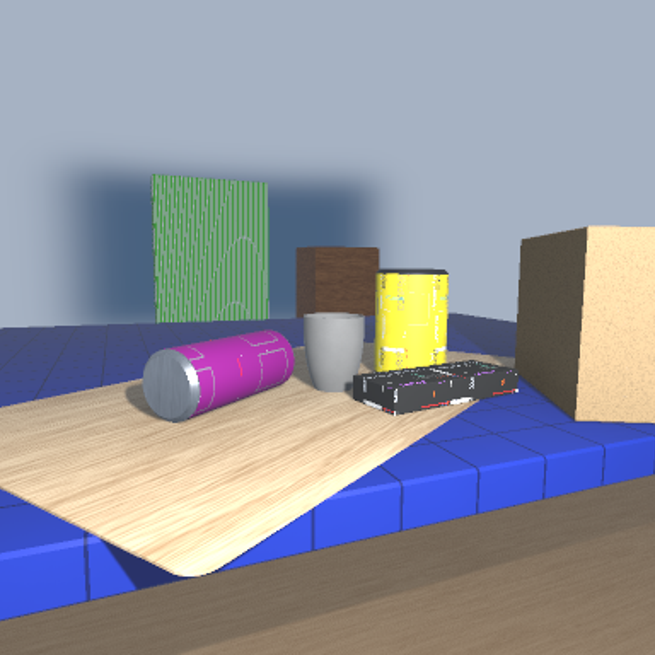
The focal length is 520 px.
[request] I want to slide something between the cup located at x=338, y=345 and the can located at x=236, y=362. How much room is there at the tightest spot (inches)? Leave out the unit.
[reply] 0.4
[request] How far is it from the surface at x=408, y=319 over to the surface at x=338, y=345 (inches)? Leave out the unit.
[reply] 3.5
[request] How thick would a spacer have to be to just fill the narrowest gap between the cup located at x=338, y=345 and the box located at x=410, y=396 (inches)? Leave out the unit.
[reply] 0.8
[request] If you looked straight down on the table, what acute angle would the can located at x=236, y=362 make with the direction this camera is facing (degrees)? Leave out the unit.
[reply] 28
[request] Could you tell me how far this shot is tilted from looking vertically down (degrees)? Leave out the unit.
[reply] 83
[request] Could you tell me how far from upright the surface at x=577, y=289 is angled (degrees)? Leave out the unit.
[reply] 0
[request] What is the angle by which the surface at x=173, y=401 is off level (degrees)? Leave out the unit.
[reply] 90
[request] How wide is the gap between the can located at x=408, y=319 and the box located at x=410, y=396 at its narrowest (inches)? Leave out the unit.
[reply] 0.8
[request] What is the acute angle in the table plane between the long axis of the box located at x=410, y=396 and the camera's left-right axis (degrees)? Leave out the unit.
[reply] 31
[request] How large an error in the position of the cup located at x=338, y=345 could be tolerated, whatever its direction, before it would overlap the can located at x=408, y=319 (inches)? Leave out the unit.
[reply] 1.4
